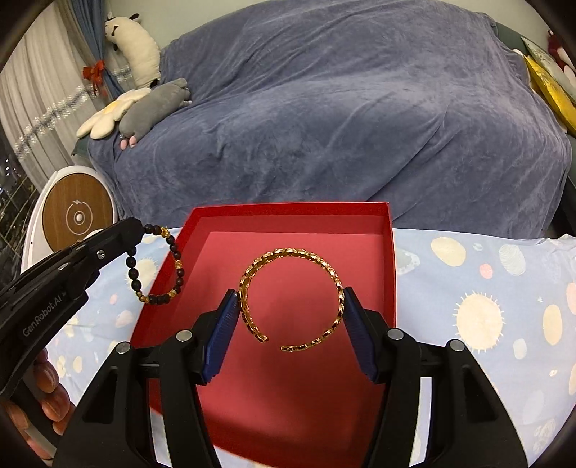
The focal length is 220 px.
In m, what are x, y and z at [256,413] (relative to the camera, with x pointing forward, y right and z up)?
(0.149, -0.028, -0.161)

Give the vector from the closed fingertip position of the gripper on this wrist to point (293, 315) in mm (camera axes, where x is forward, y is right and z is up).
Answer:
(77, 4, -43)

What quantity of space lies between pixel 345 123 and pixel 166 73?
4.186ft

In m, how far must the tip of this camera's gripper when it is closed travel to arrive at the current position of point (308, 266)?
0.109

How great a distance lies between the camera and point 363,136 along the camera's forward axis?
53.2 cm

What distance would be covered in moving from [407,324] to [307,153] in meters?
0.538

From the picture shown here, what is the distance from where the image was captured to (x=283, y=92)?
65.6cm

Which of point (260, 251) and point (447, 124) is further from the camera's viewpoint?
point (447, 124)

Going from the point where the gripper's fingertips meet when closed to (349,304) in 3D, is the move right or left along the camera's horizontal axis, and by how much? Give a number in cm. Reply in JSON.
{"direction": "right", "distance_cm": 2.9}

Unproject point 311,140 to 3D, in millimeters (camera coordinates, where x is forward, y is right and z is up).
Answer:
(580, 66, 262)

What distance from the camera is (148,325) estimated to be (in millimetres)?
194

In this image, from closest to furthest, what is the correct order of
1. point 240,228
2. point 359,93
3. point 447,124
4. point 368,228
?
point 368,228 < point 240,228 < point 447,124 < point 359,93

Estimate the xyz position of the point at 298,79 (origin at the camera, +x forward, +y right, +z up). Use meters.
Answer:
(0.727, 0.040, 0.614)

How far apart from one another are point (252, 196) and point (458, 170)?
0.673 meters

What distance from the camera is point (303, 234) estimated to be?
26.4 centimetres

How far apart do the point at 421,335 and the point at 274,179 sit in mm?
610

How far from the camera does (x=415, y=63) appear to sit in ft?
1.893

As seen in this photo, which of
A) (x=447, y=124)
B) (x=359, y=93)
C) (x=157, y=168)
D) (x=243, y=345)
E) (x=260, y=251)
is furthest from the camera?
(x=157, y=168)

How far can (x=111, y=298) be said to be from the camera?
270 millimetres

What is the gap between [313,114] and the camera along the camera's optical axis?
21.58 inches

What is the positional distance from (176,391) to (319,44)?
41.03 inches

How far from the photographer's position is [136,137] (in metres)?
0.789

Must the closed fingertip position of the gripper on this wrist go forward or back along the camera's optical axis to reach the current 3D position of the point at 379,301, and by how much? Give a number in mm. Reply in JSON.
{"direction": "forward", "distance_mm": 62}

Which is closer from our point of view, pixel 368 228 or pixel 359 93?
pixel 368 228

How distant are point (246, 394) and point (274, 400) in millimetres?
28

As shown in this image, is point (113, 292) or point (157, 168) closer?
point (113, 292)

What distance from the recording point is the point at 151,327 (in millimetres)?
197
